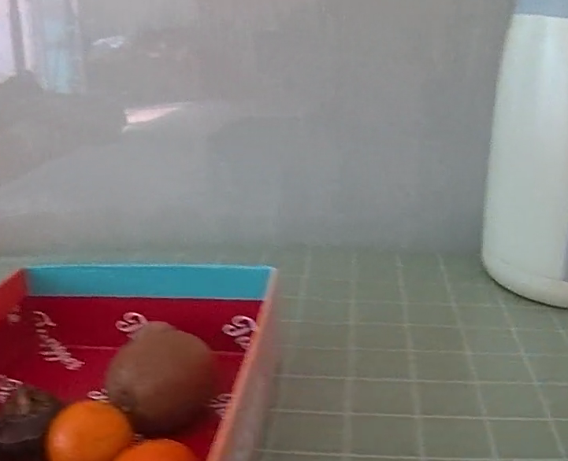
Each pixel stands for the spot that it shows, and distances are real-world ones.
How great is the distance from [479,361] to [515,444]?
0.079 metres

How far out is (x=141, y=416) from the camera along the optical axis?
9.87 inches

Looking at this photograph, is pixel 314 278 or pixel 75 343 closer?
pixel 75 343

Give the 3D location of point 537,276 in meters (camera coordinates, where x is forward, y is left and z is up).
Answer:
(0.394, -0.181, -0.026)

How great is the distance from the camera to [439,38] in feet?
1.546

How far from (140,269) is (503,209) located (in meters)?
0.257

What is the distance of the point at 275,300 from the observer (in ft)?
0.991

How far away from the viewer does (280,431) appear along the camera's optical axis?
0.276 metres

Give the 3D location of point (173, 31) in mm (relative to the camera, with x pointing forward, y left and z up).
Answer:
(497, 93, 181)

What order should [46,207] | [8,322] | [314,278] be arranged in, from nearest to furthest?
1. [8,322]
2. [314,278]
3. [46,207]

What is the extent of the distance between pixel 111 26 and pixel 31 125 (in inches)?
4.95

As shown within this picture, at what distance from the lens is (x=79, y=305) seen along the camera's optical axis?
347 mm

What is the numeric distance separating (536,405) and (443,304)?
0.410ft

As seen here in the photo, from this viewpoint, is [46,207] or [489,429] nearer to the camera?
[489,429]

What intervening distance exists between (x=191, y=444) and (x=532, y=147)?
0.961ft

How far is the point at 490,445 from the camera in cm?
25.9

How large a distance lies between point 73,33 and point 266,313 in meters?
0.375

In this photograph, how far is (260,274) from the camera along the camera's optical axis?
0.325 meters

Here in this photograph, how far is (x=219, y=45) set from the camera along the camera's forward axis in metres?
0.496

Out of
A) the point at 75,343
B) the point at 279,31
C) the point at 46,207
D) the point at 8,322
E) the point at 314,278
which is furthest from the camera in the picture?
the point at 46,207

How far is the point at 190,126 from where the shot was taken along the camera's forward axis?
20.51 inches

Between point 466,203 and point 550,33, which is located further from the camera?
point 466,203

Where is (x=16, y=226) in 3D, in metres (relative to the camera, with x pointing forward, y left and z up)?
(0.568, 0.274, 0.015)
